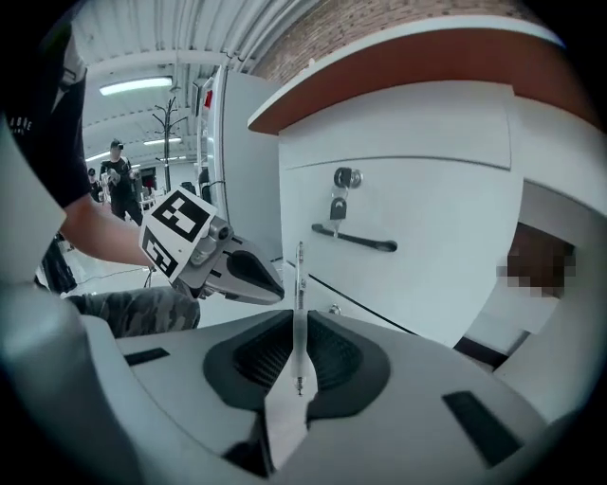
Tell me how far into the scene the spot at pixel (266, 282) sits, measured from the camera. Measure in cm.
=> 20.0 centimeters
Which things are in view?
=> In view are a white cabinet with a drawer and keys in its lock, a hand-held device bearing black-and-white markers, people, a coat stand, ceiling lights and a brick wall.
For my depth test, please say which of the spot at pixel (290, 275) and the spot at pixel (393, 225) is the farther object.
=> the spot at pixel (290, 275)
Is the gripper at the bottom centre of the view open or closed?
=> Closed, or nearly closed.
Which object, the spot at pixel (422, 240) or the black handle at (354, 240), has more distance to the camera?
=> the black handle at (354, 240)
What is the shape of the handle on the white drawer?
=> The handle is a long, narrow bar with rounded ends.
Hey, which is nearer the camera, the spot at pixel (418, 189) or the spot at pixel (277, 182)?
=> the spot at pixel (418, 189)
